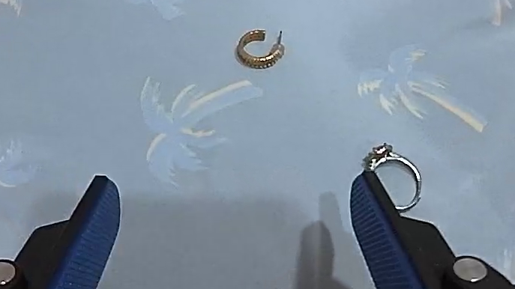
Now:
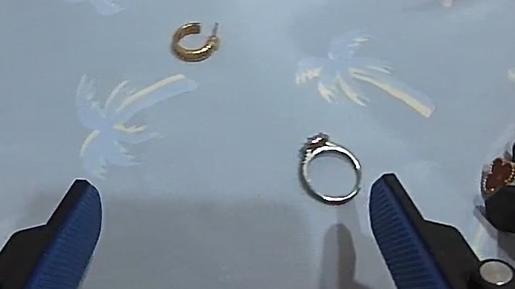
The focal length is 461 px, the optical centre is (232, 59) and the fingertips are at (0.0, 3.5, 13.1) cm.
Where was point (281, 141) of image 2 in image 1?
[346, 150]
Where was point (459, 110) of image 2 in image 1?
[507, 127]
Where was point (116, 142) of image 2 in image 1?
[184, 146]
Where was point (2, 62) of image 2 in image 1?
[60, 60]
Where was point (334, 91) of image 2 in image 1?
[395, 103]
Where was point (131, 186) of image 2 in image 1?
[200, 190]
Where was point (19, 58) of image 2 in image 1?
[78, 57]
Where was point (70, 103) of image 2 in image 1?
[134, 106]
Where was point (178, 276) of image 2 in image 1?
[248, 280]
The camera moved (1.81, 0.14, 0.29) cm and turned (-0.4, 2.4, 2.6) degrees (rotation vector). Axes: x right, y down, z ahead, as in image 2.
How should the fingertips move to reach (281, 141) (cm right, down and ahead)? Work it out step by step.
Match in image 1: (346, 150)
Lens distortion: too large to triangulate
Depth by eye: about 15.6 cm
Right of the camera = (x - centre x) * depth / focal length = (281 - 232) * 15.6 / 461 = 1.7 cm
Down from the camera = (y - centre y) * depth / focal length = (141 - 59) * 15.6 / 461 = 2.8 cm
Offset = (right, down, depth) - fingertips = (1.7, 2.8, 15.6) - (0.0, 3.5, 13.1) = (1.7, -0.7, 2.5) cm
Is that point where the fingertips would close? no
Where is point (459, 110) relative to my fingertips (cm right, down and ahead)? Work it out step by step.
Match in image 1: (507, 127)
Lens distortion: too large to triangulate
Depth by eye: about 16.3 cm
Right of the camera: about 8.8 cm
Down from the camera: about 2.0 cm
Offset = (right, down, depth) - fingertips = (8.8, 2.0, 16.3) - (0.0, 3.5, 13.1) = (8.8, -1.5, 3.2) cm
Is that point where the fingertips would close? no
